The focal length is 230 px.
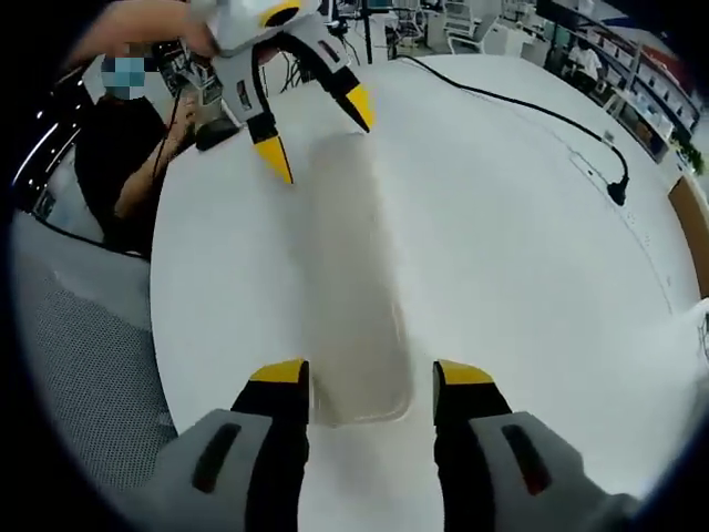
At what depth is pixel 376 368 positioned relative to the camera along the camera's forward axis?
0.137 meters

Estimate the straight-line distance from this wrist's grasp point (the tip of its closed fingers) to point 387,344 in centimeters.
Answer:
1.9

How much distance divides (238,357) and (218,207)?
17.3 cm

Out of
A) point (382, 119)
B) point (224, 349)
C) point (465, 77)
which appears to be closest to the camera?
point (224, 349)

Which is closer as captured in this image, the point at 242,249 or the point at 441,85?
the point at 242,249

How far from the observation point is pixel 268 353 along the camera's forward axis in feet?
0.498

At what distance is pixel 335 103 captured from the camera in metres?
0.305

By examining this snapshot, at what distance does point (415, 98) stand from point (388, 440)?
16.00 inches

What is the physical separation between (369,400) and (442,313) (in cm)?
7.6

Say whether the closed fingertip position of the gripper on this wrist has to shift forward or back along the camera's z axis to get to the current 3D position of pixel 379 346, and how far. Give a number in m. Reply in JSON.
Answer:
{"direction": "forward", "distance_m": 0.019}

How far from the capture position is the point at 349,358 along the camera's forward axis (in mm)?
143

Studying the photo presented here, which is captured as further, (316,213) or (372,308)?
(316,213)

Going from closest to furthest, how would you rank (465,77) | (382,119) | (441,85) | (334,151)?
1. (334,151)
2. (382,119)
3. (441,85)
4. (465,77)

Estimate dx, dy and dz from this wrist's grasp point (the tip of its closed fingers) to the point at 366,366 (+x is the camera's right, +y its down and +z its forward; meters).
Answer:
(-0.011, 0.013, 0.010)

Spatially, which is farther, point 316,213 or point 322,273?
point 316,213

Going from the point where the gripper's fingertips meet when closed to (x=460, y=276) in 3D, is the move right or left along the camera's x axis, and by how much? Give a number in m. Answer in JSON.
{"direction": "right", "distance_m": 0.058}

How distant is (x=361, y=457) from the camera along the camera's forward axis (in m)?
0.112

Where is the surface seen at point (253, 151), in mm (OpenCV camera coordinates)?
(-156, -149, 272)

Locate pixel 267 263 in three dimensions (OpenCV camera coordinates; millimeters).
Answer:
(-83, 3, 186)

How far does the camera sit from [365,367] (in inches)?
5.41

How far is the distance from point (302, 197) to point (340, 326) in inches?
5.03

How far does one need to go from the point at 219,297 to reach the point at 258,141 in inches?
5.38

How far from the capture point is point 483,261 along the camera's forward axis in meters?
0.165

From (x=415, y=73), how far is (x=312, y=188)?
0.359 meters

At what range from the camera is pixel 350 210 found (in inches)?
7.86

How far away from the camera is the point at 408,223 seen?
18.7 centimetres

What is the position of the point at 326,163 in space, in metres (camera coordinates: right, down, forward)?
(-0.042, -0.102, 0.234)
